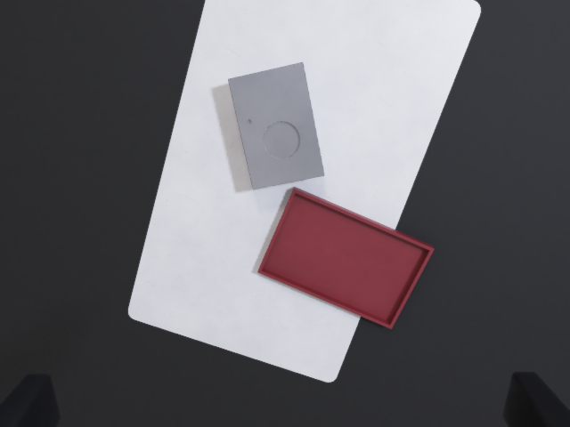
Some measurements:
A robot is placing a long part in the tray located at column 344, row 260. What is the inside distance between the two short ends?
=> 15.1 cm
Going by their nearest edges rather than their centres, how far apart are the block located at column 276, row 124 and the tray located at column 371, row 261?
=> 1.0 cm
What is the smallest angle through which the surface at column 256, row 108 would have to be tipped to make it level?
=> 0°
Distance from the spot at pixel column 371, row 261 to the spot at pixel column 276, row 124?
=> 17.8 cm
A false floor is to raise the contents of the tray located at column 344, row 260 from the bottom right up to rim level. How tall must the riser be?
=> 1.0 cm
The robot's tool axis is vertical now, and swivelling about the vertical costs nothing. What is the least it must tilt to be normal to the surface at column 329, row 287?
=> 0°
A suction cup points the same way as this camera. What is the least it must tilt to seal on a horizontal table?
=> 14°
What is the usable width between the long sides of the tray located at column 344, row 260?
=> 9.3 cm
